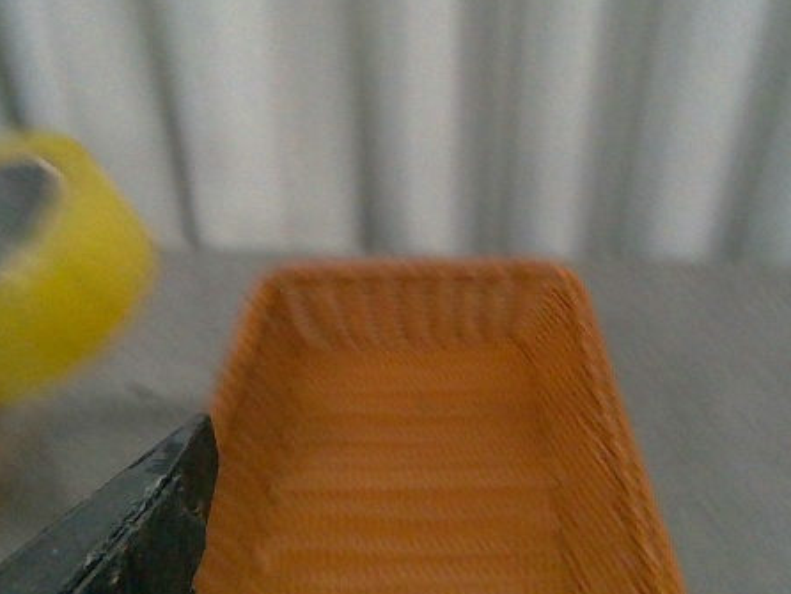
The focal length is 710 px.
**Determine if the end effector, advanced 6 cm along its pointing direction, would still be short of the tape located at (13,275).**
Yes.

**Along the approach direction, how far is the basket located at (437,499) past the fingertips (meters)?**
Approximately 0.203 m.

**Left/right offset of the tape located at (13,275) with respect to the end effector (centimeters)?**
16.2 cm left.

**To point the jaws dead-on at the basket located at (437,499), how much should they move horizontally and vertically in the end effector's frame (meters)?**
0.009 m left; 0.236 m down.

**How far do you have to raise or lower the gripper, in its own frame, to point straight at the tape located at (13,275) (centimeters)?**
5.8 cm down.

